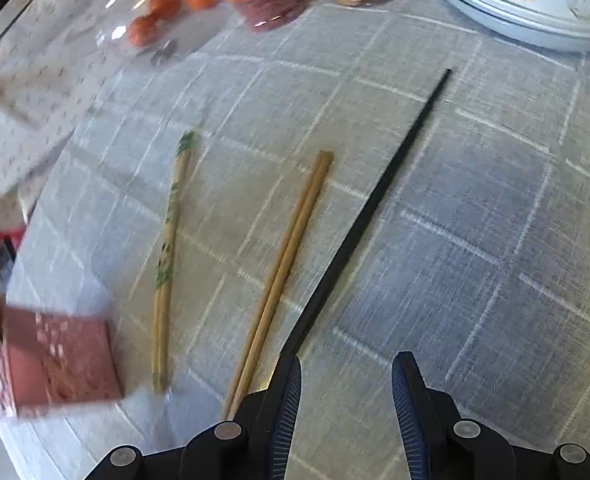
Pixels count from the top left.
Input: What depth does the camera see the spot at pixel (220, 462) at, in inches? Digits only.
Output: 2.6
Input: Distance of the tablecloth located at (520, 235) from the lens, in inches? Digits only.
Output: 6.1
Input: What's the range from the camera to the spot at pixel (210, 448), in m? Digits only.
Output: 0.069
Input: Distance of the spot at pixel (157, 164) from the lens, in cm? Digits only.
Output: 27.2
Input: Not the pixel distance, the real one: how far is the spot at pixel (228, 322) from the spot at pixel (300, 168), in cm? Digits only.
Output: 10.1
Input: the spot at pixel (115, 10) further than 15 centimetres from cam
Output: Yes.
